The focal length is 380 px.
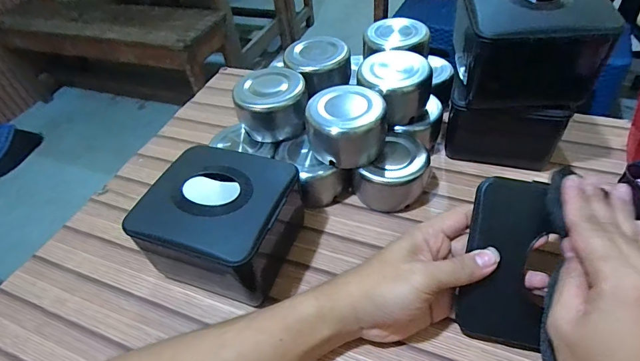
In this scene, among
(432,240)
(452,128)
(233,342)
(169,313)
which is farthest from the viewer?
(452,128)

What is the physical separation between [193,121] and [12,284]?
316 mm

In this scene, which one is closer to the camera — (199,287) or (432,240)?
(432,240)

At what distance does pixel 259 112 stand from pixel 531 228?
0.280 meters

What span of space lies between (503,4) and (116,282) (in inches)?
18.14

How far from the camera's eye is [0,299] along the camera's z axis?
38.3 cm

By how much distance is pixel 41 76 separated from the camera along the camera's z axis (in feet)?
6.688

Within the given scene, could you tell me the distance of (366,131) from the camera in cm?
37.3

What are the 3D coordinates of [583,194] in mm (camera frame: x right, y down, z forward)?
(189, 10, 270)

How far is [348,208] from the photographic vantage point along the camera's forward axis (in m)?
0.422

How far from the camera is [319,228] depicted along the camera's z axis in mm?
403

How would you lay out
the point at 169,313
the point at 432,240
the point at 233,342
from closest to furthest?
the point at 233,342, the point at 432,240, the point at 169,313

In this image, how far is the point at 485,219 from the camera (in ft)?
0.962

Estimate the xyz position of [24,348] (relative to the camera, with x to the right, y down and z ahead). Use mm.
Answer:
(-273, 155, 348)

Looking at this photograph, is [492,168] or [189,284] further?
[492,168]

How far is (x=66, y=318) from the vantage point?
1.198ft

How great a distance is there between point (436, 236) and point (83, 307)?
1.128ft

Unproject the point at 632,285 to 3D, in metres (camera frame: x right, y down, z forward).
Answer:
(0.176, 0.059, 0.212)

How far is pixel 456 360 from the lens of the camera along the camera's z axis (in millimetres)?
302

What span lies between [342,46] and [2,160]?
2.209 meters

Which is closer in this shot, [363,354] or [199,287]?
[363,354]

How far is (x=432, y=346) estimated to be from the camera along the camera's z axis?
31.2 centimetres

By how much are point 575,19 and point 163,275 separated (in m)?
0.442
